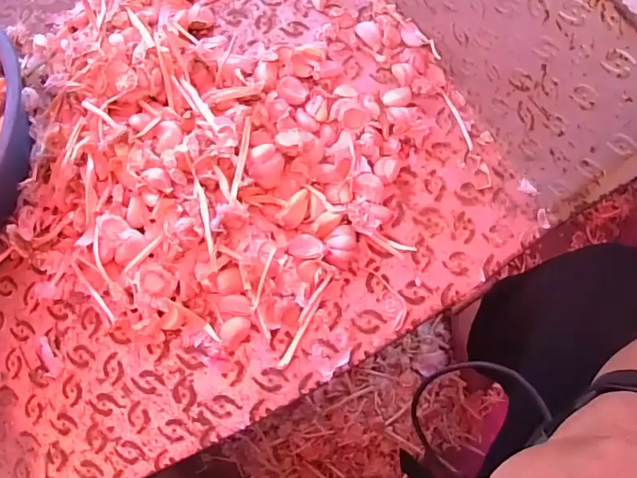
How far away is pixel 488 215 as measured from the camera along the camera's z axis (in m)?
0.45

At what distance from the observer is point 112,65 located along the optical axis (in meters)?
0.41

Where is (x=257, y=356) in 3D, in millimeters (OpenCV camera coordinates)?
(-51, 101, 415)

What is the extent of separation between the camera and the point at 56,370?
407mm

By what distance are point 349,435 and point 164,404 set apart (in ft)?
1.11

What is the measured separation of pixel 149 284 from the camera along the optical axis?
15.88 inches

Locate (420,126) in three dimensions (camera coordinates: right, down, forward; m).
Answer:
(0.096, -0.105, 0.450)

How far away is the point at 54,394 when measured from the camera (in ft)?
1.32

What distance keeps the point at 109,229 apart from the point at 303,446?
43.6 centimetres

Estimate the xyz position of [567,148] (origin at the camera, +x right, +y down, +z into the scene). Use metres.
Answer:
(0.215, -0.074, 0.382)

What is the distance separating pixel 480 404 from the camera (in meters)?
0.72

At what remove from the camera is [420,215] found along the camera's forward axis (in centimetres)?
44.9

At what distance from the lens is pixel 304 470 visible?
679 millimetres

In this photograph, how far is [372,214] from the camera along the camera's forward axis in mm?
429
